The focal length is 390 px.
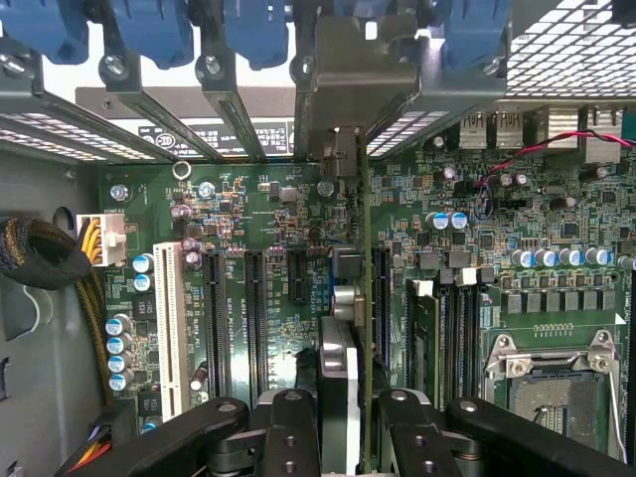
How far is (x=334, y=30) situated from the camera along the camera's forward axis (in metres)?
0.08

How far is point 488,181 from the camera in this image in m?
0.20

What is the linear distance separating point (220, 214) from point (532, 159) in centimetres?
16.0

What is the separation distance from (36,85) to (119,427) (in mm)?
156

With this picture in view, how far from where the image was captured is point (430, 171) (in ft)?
0.65

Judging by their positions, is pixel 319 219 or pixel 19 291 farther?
pixel 319 219

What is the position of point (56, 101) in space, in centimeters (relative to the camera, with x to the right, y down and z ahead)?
(-6.0, -3.2, 8.9)

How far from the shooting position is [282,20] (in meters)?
0.07

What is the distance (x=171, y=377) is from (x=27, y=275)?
0.265 feet

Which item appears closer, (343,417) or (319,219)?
(343,417)

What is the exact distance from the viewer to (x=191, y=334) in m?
0.19

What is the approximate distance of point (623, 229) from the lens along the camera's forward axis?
0.673 ft

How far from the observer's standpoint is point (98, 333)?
0.19 m

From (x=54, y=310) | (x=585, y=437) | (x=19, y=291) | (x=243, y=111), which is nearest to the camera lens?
(x=243, y=111)

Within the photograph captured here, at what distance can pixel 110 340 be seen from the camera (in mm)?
184

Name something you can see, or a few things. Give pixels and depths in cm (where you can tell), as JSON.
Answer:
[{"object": "motherboard", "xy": [268, 198], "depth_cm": 19.3}, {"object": "processor socket", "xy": [546, 383], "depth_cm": 20.6}, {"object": "blue slot latches", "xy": [257, 30], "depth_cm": 7.3}, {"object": "gpu", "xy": [365, 299]}]

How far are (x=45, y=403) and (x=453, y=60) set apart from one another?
187mm

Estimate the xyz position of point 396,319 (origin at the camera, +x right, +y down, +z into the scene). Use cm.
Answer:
(4.0, 3.9, 20.0)
